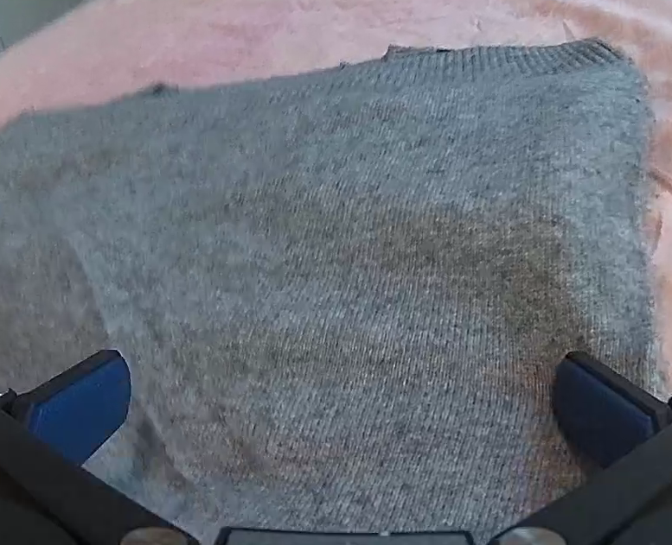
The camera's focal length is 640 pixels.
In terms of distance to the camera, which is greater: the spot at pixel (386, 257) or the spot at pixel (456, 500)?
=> spot at pixel (386, 257)
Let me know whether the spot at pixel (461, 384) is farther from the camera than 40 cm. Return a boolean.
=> false
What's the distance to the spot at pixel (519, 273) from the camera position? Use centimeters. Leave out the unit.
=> 17.3
